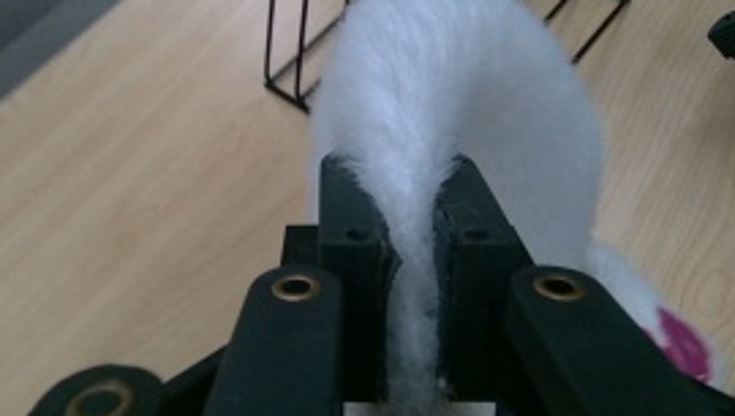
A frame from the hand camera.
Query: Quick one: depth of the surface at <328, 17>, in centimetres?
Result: 42.6cm
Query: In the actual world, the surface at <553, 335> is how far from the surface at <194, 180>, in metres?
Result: 0.333m
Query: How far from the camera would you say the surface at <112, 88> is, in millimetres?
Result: 425mm
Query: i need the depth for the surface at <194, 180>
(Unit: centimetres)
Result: 36.9cm
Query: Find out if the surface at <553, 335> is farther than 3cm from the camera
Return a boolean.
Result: True
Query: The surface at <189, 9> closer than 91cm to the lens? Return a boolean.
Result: True
